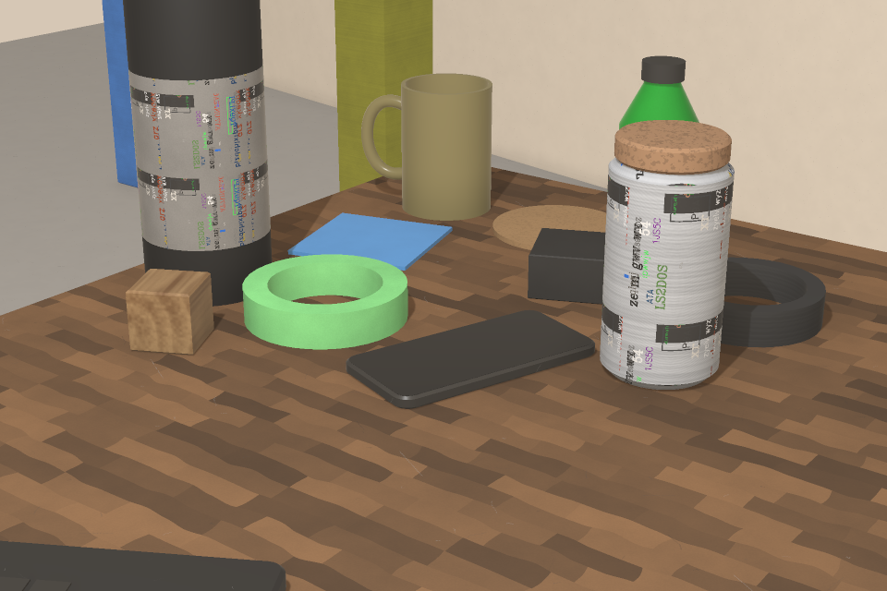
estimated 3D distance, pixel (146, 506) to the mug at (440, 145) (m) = 0.473
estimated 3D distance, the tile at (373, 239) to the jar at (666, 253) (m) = 0.328
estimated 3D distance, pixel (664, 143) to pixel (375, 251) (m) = 0.315
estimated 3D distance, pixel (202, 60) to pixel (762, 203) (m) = 2.986
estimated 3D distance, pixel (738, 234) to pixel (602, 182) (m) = 3.047
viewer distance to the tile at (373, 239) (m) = 1.077
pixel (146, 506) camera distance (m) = 0.715
